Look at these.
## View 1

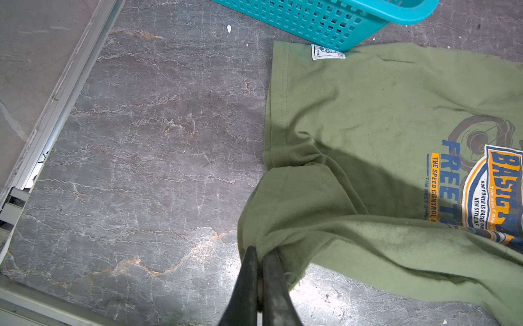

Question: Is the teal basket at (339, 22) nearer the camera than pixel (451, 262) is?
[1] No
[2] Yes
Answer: [1] No

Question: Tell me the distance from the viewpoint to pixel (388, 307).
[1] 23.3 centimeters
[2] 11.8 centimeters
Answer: [1] 23.3 centimeters

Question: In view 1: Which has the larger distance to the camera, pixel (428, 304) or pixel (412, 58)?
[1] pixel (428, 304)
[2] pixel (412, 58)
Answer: [2] pixel (412, 58)

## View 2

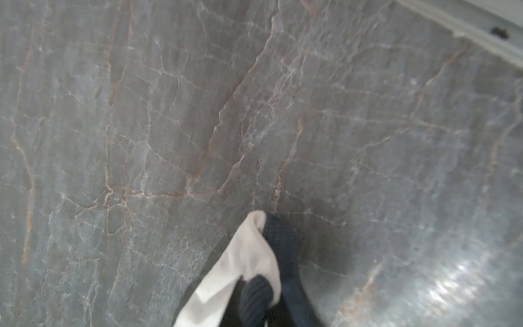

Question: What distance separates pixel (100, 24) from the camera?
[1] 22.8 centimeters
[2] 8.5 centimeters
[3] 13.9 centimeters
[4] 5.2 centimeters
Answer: [3] 13.9 centimeters

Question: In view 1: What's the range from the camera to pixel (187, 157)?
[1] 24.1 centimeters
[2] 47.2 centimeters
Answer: [1] 24.1 centimeters

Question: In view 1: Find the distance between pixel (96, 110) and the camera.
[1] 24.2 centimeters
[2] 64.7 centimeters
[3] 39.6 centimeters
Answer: [1] 24.2 centimeters

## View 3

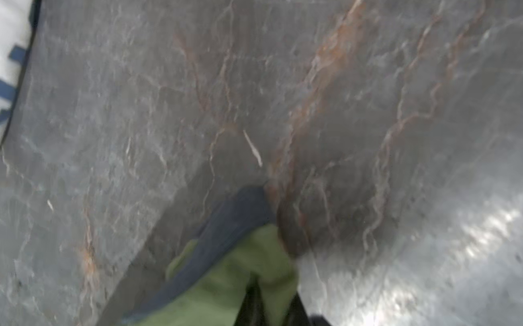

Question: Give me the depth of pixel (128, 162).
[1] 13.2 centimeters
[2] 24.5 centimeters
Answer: [1] 13.2 centimeters

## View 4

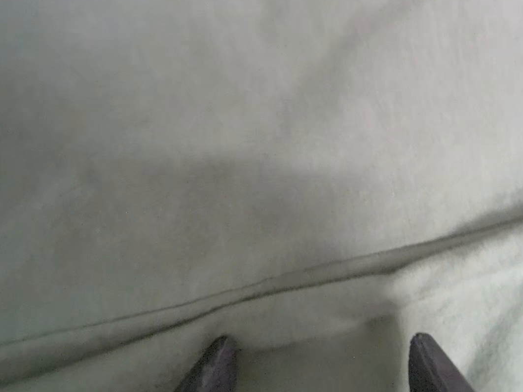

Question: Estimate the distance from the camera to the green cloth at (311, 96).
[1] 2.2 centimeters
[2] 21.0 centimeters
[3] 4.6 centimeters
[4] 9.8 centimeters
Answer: [4] 9.8 centimeters

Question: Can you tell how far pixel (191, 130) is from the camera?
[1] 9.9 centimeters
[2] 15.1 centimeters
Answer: [1] 9.9 centimeters

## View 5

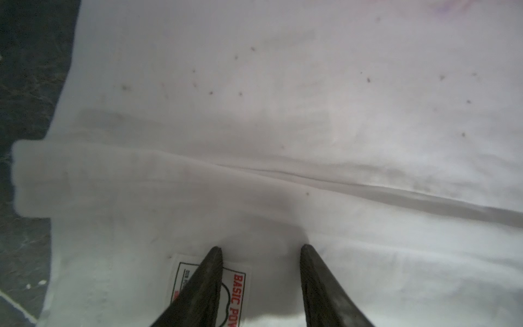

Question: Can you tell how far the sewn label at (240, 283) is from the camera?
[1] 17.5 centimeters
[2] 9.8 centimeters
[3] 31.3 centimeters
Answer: [2] 9.8 centimeters

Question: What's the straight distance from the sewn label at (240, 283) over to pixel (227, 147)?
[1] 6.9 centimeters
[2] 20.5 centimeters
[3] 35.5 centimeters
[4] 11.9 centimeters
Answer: [1] 6.9 centimeters

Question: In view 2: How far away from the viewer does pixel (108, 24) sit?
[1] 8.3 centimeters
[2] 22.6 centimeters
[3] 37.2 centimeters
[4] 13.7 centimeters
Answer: [4] 13.7 centimeters

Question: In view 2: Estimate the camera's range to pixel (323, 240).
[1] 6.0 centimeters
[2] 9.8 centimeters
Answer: [2] 9.8 centimeters

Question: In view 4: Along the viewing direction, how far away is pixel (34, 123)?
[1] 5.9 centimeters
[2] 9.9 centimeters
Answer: [2] 9.9 centimeters

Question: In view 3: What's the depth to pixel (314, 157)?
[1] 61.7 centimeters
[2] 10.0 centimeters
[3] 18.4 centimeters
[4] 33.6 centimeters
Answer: [2] 10.0 centimeters

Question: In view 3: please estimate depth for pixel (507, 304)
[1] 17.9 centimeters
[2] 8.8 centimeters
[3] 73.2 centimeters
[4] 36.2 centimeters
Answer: [2] 8.8 centimeters

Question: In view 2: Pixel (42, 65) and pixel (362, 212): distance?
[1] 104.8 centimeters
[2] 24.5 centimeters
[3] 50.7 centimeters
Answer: [2] 24.5 centimeters

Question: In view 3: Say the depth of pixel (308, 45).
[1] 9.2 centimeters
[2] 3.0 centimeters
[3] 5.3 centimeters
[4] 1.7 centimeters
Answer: [1] 9.2 centimeters

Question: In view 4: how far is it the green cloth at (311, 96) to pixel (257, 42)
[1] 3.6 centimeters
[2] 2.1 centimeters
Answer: [2] 2.1 centimeters

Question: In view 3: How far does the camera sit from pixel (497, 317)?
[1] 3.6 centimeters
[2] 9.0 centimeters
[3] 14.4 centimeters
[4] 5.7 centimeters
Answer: [2] 9.0 centimeters

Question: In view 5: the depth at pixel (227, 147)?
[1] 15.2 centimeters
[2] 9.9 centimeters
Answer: [2] 9.9 centimeters

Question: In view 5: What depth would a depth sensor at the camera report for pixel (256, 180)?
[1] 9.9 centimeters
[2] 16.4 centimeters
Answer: [1] 9.9 centimeters

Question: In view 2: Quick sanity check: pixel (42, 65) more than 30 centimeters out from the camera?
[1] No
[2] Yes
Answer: [1] No

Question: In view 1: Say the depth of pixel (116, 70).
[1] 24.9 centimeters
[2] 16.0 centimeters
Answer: [1] 24.9 centimeters

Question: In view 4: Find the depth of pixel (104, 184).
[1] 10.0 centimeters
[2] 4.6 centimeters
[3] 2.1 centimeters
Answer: [1] 10.0 centimeters

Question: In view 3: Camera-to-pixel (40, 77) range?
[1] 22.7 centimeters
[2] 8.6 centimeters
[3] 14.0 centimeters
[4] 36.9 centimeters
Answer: [3] 14.0 centimeters

